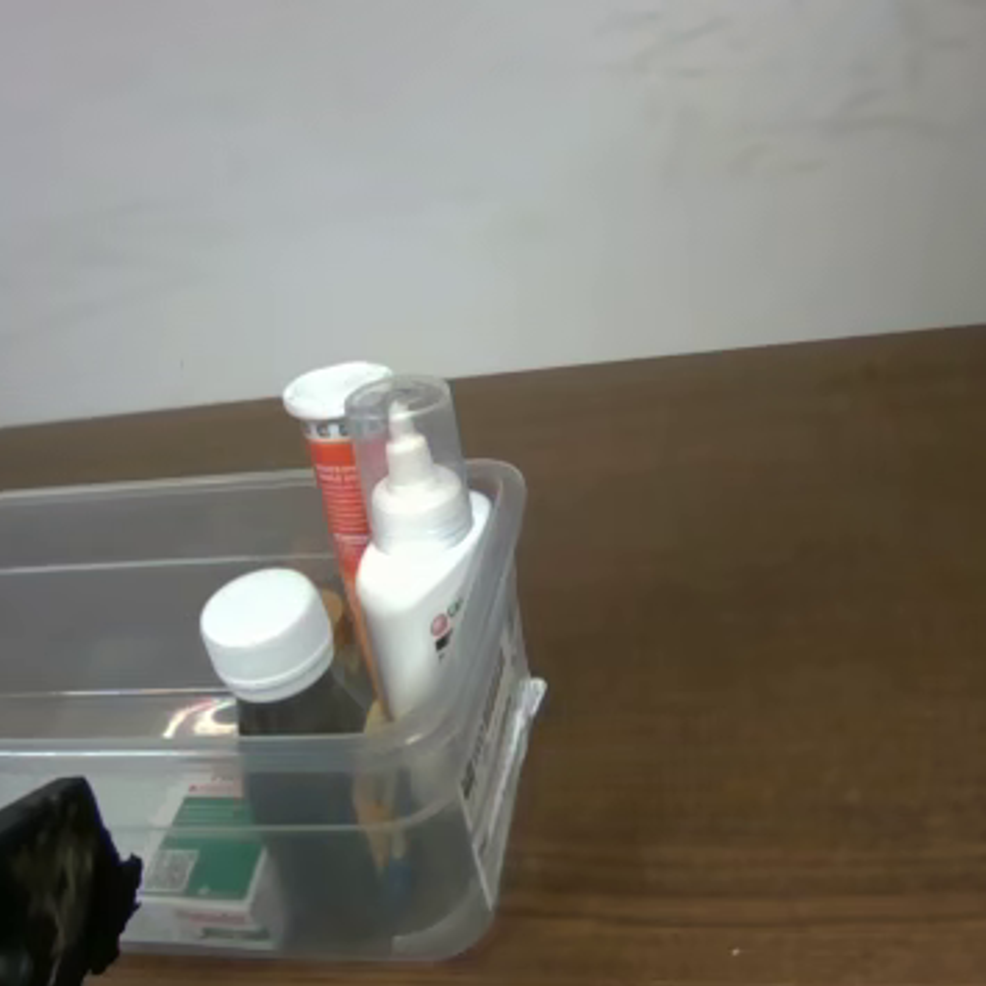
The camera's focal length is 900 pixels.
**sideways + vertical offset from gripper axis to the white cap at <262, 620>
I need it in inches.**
Left 2.7 inches and down 1.9 inches

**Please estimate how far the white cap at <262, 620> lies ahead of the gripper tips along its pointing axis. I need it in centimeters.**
About 11.5 centimeters

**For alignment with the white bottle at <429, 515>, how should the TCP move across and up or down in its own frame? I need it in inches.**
Left 1.2 inches and down 1.5 inches

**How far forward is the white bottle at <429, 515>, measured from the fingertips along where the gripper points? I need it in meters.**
About 0.154 meters

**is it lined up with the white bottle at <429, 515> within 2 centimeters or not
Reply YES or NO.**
NO

